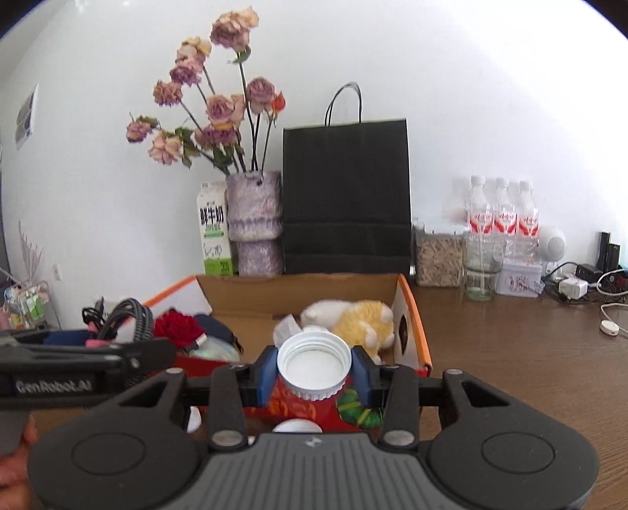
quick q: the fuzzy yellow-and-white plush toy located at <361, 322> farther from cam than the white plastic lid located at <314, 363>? Yep
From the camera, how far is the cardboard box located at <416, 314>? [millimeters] 268
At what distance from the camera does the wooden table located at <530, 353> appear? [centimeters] 29
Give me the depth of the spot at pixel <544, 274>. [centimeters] 51
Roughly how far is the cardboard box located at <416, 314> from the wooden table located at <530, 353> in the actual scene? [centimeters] 19
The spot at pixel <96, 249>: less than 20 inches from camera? Nope
